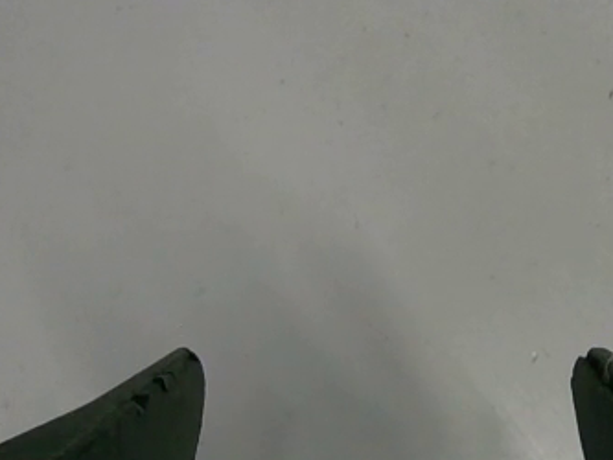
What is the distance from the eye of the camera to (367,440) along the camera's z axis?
294mm

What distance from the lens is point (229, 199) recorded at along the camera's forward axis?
0.34 meters

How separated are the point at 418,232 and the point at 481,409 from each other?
0.264 feet

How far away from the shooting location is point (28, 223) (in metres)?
0.35

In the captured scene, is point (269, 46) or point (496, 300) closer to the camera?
point (496, 300)

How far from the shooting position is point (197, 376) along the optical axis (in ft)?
0.50

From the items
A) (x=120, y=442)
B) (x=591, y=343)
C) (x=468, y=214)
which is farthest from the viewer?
(x=468, y=214)

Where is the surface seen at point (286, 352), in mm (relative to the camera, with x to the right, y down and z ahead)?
(-8, 52, 310)

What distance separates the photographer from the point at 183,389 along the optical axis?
0.14m

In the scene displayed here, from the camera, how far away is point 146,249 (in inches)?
13.14

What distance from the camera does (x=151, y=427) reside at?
118 mm

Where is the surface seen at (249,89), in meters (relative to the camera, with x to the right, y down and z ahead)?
(-0.026, -0.066, 0.351)

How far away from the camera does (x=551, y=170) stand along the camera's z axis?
0.32 m

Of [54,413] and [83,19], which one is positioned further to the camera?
[83,19]

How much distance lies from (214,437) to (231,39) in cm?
18.7

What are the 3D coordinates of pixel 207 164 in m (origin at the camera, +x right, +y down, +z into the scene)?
(-0.045, -0.030, 0.342)

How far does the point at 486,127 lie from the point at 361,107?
59 mm

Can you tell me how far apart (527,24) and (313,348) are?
0.18m

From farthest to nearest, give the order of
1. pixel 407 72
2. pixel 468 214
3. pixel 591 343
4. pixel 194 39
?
1. pixel 194 39
2. pixel 407 72
3. pixel 468 214
4. pixel 591 343

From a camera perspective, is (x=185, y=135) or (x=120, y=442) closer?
(x=120, y=442)

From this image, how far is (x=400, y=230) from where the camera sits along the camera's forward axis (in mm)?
318

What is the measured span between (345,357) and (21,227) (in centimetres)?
16.1

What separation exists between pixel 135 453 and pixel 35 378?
233 mm
